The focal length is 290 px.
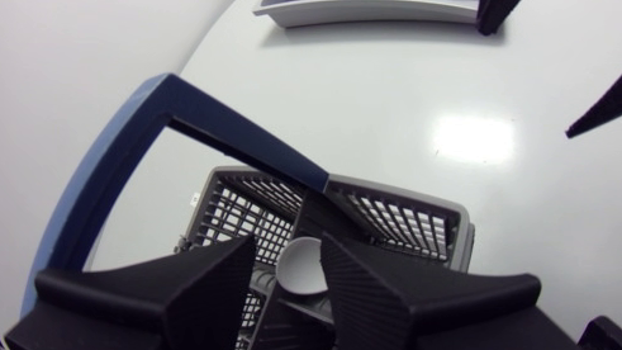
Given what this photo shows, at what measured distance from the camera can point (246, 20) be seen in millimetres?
512

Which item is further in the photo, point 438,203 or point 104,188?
point 438,203

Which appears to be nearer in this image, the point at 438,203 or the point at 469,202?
the point at 438,203

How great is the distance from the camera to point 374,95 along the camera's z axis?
0.289 m

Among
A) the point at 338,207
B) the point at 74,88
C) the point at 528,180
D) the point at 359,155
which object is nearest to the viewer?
the point at 338,207

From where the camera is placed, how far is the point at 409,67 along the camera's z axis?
0.281 meters

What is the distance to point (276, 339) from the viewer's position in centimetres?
14.0

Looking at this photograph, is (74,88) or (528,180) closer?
(528,180)

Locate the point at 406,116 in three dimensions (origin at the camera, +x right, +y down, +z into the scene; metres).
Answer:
(0.092, -0.056, 0.262)

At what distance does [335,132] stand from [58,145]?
1.652 ft

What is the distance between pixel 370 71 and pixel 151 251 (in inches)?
14.88

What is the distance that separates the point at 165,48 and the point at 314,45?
38.1cm

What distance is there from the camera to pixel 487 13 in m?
0.080

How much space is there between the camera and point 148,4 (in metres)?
0.471

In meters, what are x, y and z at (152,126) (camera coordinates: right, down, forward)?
(-0.039, -0.012, 0.062)

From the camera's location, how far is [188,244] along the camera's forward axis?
6.76 inches

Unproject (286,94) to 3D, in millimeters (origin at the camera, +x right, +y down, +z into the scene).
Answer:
(-30, -102, 354)

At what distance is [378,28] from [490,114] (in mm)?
188

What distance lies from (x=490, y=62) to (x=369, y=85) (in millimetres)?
138

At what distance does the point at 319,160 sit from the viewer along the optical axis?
289 millimetres

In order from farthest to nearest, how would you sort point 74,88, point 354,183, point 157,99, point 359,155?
point 74,88
point 359,155
point 354,183
point 157,99

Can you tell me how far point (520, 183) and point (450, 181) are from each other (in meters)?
0.062

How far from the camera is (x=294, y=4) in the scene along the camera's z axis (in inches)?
13.48
